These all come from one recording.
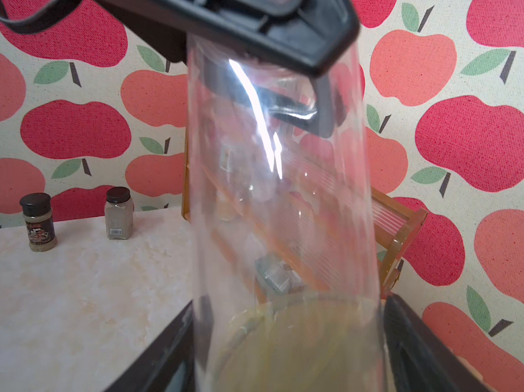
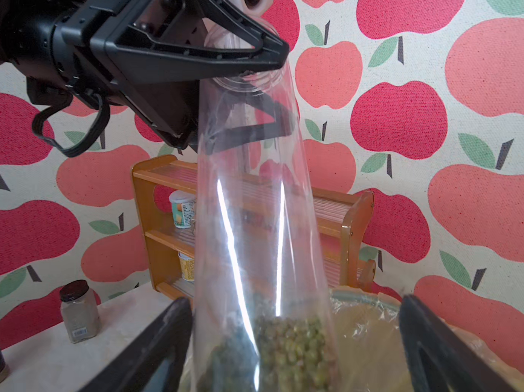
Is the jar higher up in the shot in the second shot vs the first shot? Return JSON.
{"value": "no"}
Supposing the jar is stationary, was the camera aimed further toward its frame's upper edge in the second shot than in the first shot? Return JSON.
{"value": "yes"}
